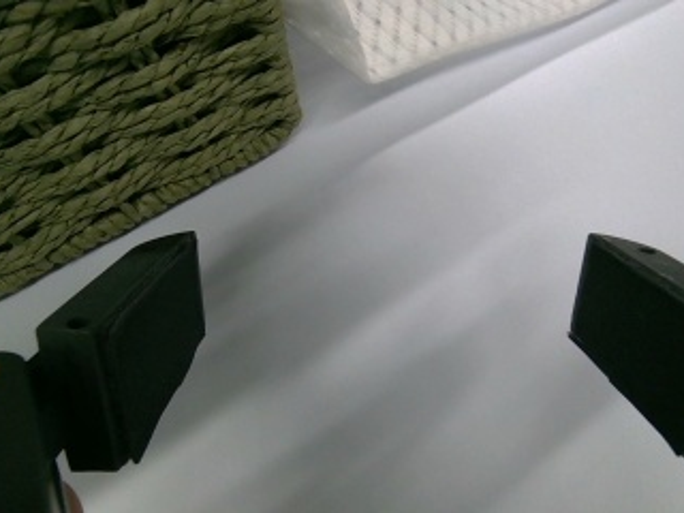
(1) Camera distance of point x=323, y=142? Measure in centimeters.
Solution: approximately 15.0 cm
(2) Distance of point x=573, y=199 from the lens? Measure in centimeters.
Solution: approximately 14.4 cm
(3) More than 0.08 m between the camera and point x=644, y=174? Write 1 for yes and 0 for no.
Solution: 1
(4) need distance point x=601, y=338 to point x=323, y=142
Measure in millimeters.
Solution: approximately 98 mm
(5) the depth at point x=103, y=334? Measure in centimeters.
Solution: approximately 6.7 cm
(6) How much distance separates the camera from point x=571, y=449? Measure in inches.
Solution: approximately 4.8 in
